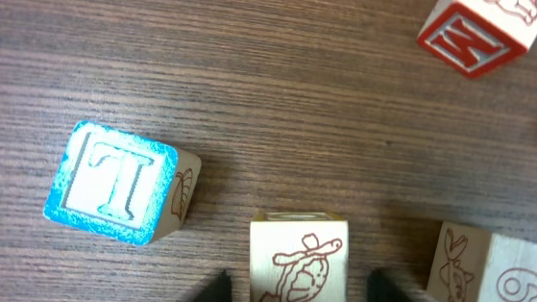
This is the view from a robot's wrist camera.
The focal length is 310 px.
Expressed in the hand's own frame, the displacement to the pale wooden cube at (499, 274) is 60 millimetres to the right, 3 millimetres up and 1 millimetre forward.
